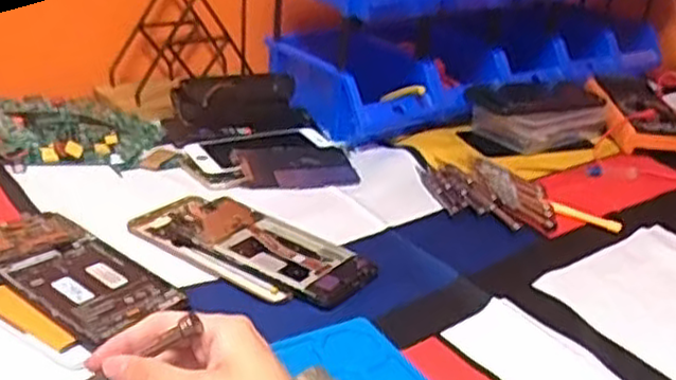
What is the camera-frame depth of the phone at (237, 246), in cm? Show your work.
Opposite edges: (150, 211), (350, 297)
True size across the line of sight: about 16.2 cm
Size in pixels = sqrt((350 - 150)^2 + (297 - 211)^2) = 218 px
Focal length: about 770 px
Distance = focal length * true size / size in pixels = 770 * 16.2 / 218 = 57.2 cm
